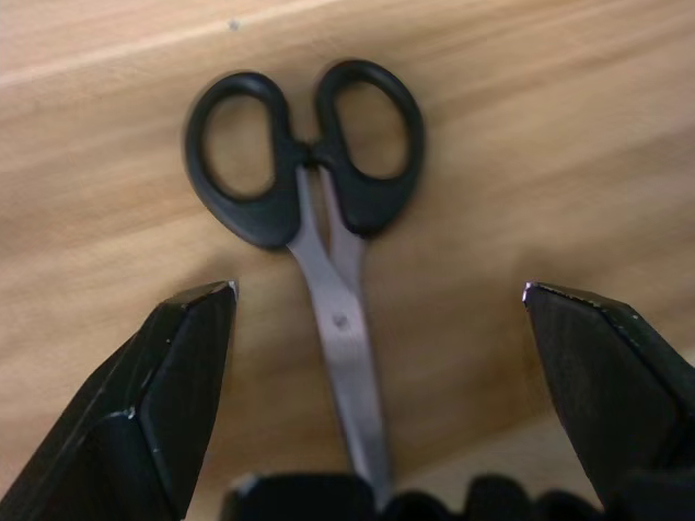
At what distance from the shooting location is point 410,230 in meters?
0.12

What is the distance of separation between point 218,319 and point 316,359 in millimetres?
27

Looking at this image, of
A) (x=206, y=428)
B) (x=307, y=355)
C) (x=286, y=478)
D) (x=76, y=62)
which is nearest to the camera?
(x=286, y=478)

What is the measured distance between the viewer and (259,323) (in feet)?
0.35

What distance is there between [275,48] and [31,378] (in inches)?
4.32

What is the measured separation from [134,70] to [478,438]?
0.14 m

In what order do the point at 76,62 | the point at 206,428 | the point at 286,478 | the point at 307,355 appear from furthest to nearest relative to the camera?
the point at 76,62, the point at 307,355, the point at 206,428, the point at 286,478

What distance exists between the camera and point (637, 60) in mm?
135

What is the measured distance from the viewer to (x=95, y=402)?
62 mm

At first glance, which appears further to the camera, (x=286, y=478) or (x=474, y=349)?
(x=474, y=349)

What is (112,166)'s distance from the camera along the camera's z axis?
0.12 meters

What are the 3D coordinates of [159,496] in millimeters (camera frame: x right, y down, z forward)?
(-29, 36, 65)

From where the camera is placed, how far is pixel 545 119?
128mm

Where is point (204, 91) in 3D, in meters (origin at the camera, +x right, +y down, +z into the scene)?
(-0.042, -0.049, 0.124)

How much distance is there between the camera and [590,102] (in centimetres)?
13.1

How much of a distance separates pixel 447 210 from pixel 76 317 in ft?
0.32

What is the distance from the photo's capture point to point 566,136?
0.13 metres

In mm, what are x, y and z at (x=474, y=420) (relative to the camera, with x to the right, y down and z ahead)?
(30, 37, 100)

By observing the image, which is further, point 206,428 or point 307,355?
point 307,355

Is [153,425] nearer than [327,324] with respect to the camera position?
Yes

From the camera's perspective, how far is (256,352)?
0.10 metres

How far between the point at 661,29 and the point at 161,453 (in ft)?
0.60

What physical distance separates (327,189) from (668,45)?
0.399 ft
